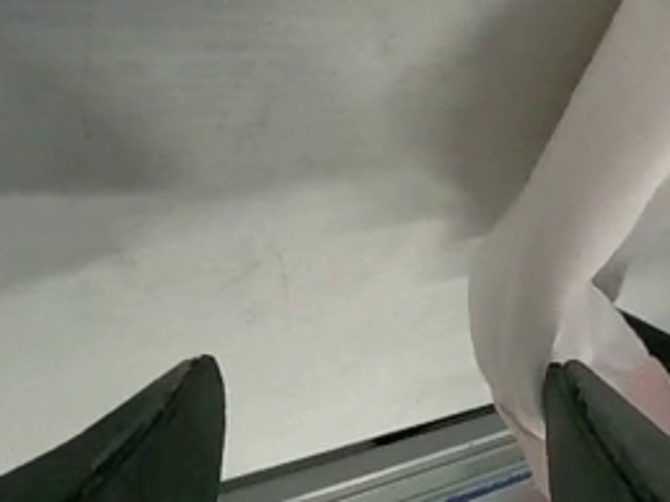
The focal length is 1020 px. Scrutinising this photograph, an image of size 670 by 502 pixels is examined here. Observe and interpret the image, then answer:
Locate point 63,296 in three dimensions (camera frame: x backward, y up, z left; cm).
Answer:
(-17.9, -0.8, 4.6)

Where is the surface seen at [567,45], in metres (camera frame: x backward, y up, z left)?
(-0.184, 0.038, -0.043)

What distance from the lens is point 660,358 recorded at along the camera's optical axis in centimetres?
18.7

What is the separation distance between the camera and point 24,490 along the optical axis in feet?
0.321

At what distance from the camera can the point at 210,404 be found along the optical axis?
145mm

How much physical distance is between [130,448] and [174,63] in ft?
0.193

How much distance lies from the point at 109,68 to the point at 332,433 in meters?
0.181

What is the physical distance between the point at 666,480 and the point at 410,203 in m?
0.120

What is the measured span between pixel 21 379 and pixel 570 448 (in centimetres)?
11.4

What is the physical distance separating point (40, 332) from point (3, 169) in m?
0.048

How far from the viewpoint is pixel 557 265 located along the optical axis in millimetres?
171

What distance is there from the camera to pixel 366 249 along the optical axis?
21.5 centimetres

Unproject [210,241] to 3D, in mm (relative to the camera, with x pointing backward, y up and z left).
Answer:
(-186, 2, 22)

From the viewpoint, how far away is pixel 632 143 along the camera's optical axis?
164 millimetres

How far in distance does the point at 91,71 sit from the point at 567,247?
0.268ft

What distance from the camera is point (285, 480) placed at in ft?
1.038

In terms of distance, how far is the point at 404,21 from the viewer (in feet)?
0.519

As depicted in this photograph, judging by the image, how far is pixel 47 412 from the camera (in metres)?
0.212
